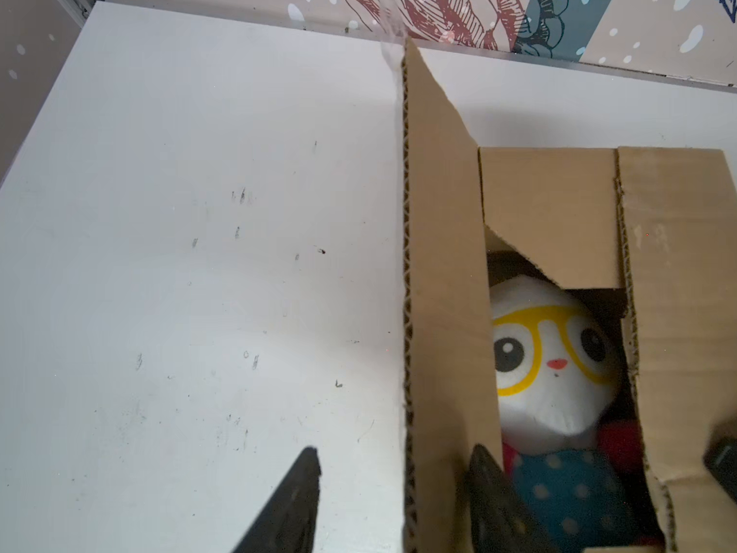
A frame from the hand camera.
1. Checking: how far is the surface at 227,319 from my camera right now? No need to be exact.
0.30 meters
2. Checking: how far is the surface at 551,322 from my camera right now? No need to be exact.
0.17 meters
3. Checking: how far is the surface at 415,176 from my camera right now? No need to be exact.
0.10 meters
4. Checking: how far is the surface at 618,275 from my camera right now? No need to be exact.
0.15 meters
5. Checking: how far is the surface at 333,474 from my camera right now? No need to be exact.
0.27 meters
